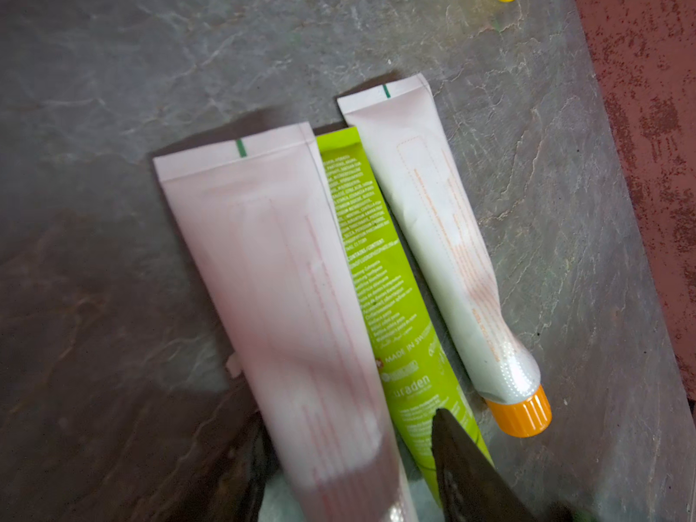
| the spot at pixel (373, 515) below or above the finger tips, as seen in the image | below |
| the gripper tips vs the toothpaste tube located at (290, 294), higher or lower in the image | lower |
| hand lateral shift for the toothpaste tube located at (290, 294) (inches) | left by 0.7 |
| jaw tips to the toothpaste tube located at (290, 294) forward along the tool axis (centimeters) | 1.1 |
